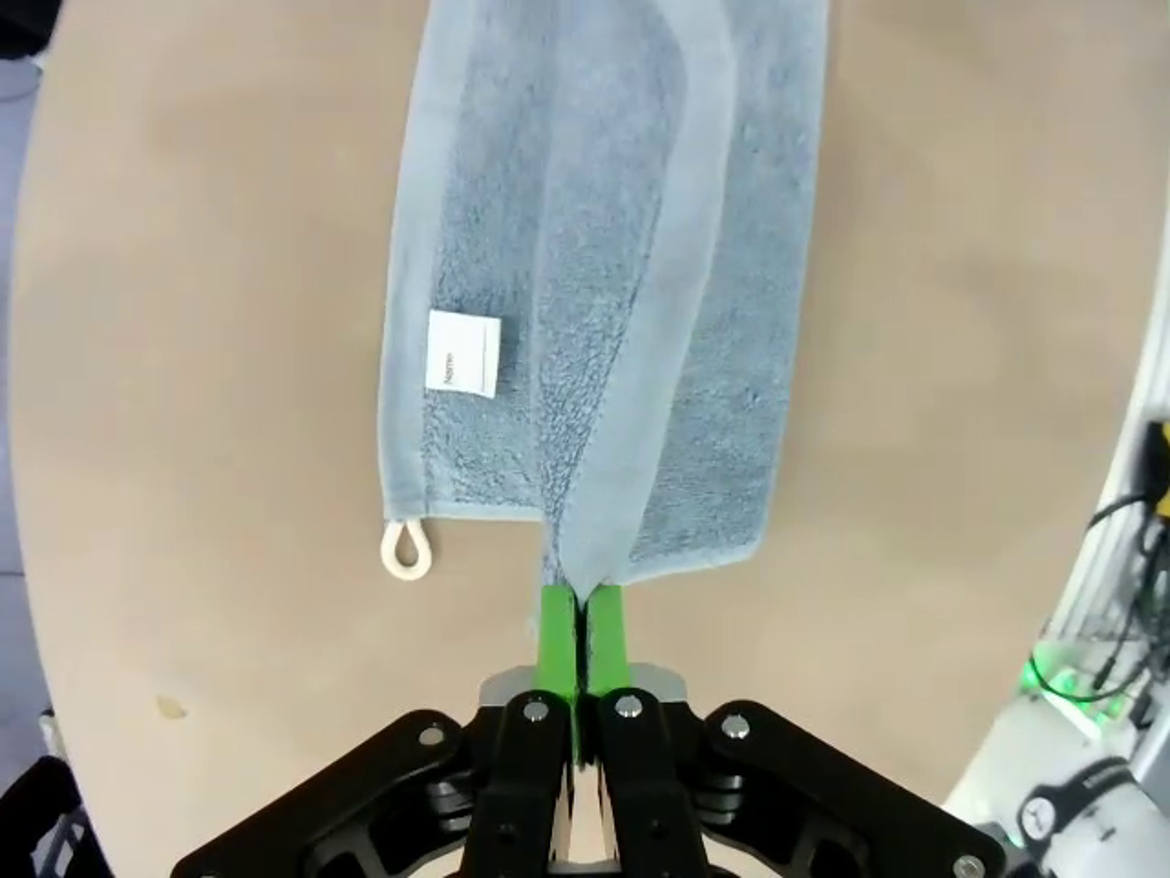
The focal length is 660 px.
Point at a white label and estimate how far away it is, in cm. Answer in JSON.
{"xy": [465, 353], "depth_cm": 25.7}
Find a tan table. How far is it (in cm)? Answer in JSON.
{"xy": [203, 366], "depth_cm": 25.6}
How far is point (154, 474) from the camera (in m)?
0.269
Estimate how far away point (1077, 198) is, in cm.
24.9
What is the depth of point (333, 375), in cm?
26.1
